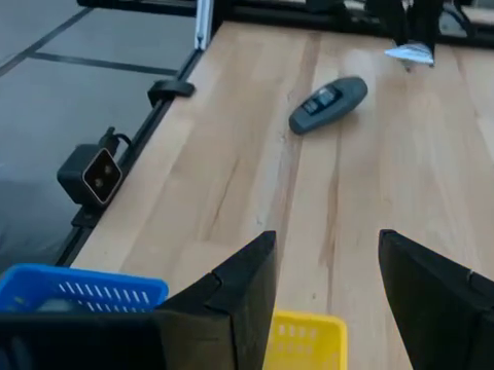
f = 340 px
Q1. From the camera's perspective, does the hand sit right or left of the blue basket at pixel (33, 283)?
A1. right

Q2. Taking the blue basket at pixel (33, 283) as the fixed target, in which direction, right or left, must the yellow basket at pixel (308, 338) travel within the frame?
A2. left

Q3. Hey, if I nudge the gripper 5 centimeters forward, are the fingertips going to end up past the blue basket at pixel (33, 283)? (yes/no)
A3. no

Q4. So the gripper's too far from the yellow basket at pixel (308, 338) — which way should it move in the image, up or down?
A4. down

